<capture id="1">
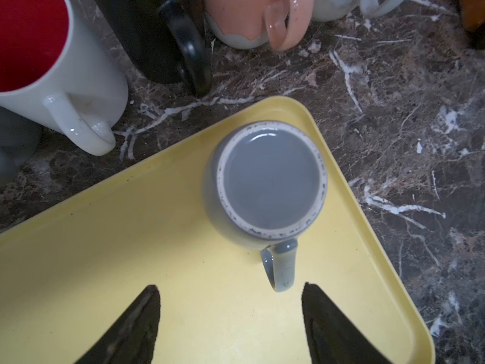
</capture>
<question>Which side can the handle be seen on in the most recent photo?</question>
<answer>Left</answer>
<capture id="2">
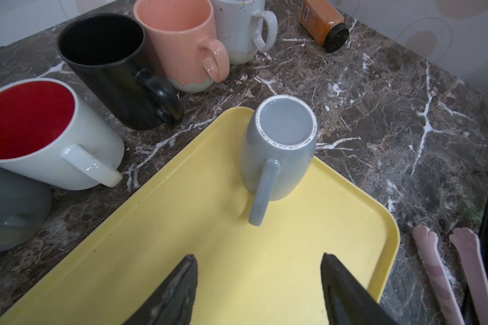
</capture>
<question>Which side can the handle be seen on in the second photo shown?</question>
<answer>Left</answer>
